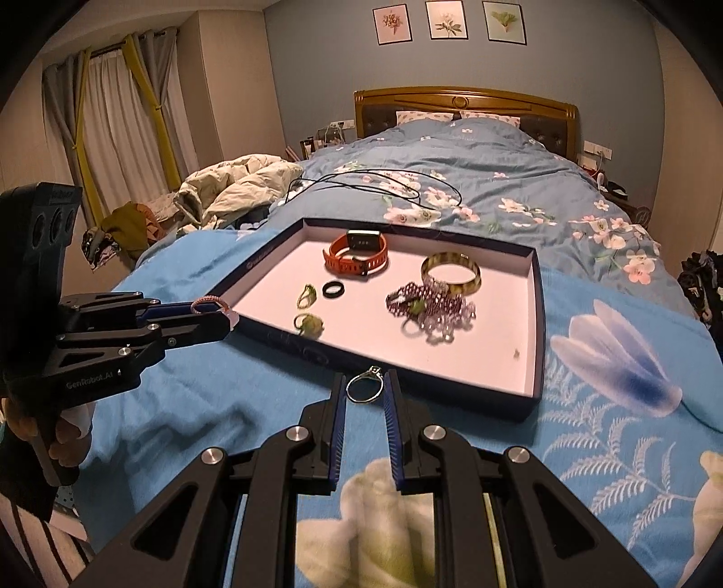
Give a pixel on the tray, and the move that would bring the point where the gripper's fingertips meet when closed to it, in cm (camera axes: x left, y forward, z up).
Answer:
(538, 335), offset (-13.2, 5.1, 2.0)

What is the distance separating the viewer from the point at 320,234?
362mm

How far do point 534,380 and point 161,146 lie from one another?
9.526ft

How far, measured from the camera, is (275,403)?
0.623 ft

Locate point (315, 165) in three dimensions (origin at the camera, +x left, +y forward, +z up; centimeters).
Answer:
(23.3, 122.0, 72.7)

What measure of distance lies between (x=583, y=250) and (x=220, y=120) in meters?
2.699

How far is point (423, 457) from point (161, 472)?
0.201 meters

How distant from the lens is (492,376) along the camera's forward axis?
0.607 ft

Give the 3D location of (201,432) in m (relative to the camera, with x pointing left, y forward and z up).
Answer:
(0.123, 0.172, -0.091)

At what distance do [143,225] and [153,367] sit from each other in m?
1.967

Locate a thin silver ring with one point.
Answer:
(364, 388)

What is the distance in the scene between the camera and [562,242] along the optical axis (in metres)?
0.511

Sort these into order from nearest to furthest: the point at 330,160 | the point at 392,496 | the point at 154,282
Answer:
the point at 392,496, the point at 154,282, the point at 330,160

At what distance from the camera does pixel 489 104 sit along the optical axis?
4.757ft

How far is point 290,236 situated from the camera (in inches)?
13.76

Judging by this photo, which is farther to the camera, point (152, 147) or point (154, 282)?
point (152, 147)

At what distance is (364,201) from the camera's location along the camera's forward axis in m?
0.590

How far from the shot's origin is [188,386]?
206 millimetres

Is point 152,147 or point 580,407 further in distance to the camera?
point 152,147
